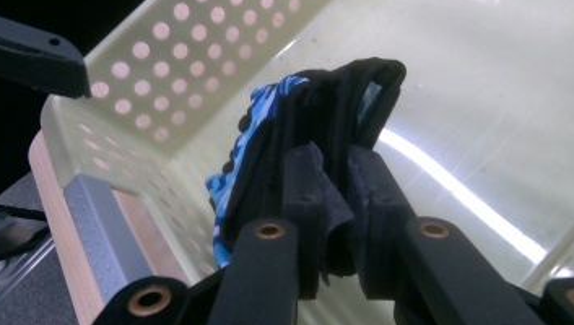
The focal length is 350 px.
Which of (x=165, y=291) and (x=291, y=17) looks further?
(x=291, y=17)

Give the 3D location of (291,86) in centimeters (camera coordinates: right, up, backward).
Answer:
(0.2, 2.5, -11.6)

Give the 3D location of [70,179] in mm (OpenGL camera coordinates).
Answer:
(-87, -7, -143)

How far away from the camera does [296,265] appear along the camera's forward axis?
6.3cm

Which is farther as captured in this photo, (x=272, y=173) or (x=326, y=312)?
(x=326, y=312)

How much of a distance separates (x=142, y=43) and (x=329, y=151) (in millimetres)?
135

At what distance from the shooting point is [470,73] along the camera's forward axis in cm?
17.7

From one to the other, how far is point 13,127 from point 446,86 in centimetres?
131.3

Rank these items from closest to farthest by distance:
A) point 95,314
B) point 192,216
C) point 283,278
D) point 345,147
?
point 283,278, point 345,147, point 192,216, point 95,314

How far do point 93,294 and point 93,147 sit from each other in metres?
0.109

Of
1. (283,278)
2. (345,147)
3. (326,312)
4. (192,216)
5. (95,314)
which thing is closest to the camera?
(283,278)

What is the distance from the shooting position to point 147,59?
0.194 m

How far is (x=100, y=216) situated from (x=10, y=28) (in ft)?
0.226

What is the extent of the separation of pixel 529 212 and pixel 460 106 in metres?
0.058

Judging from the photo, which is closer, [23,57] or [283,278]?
[283,278]

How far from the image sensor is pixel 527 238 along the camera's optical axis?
13.9 centimetres

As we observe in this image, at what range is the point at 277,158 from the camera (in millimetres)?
116

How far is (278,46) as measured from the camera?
23.8 cm

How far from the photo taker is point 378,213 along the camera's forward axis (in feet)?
0.246

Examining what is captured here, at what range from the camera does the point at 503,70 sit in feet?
0.558

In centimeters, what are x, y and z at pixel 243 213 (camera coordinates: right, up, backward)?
(-1.5, -1.8, -12.6)

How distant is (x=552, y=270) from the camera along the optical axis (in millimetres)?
134

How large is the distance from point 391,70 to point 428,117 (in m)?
0.083
